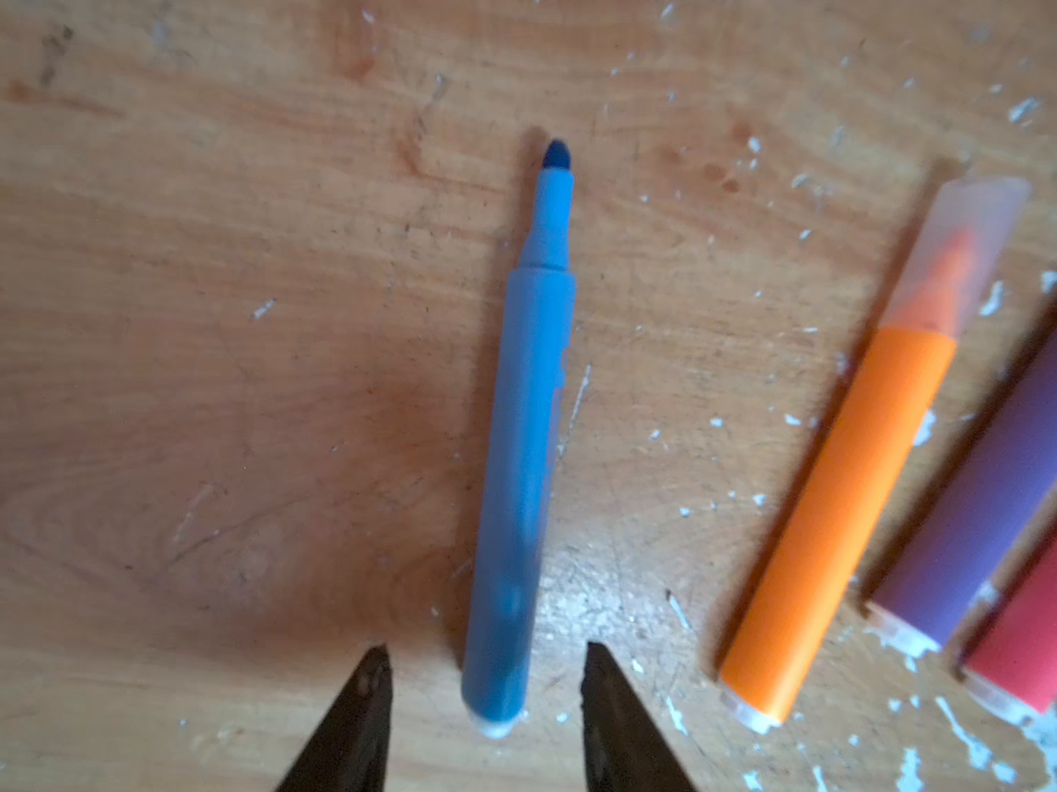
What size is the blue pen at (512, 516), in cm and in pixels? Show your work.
Physical size ≈ 12.3 cm
Edges: (485, 735), (560, 141)
Size in the image = √((560 − 485)² + (735 − 141)²) = 599 px
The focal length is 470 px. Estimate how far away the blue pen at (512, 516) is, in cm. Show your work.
Depth = focal length × physical size / size in the image = 470 × 12.3 / 599 = 9.7 cm
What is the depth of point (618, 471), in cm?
11.7
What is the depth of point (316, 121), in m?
0.100
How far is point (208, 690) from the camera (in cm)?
11.2
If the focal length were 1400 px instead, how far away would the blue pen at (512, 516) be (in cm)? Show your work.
Depth = focal length × physical size / size in the image = 1400 × 12.3 / 599 = 28.7 cm
